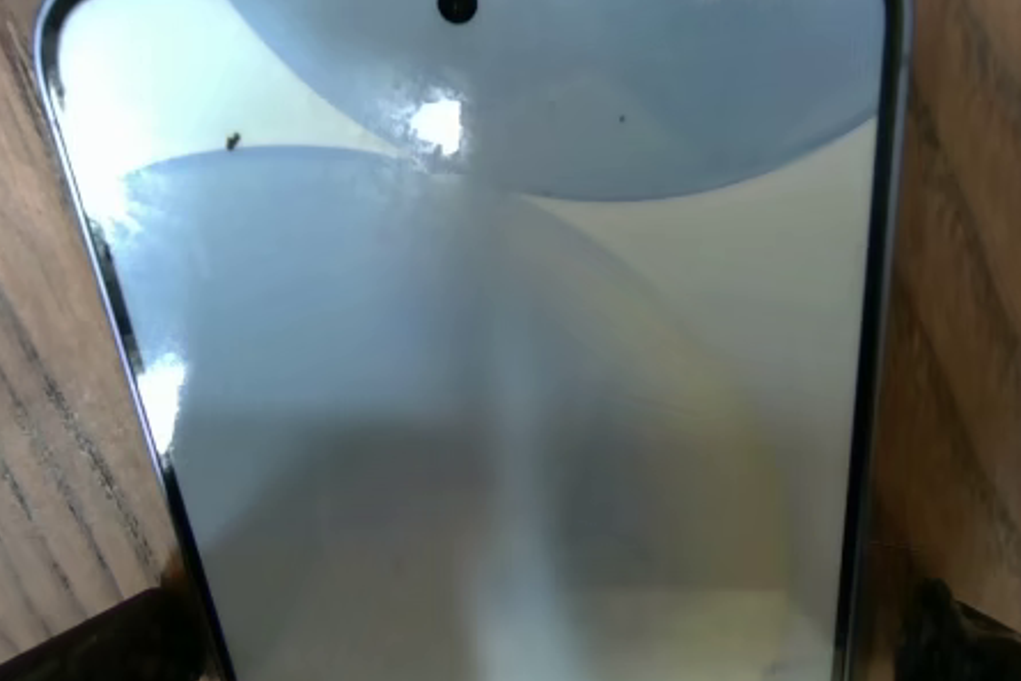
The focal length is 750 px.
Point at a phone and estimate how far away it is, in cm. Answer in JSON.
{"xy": [487, 186], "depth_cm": 6.8}
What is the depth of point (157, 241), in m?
0.071
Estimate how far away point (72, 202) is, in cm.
7.7
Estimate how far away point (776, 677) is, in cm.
9.1
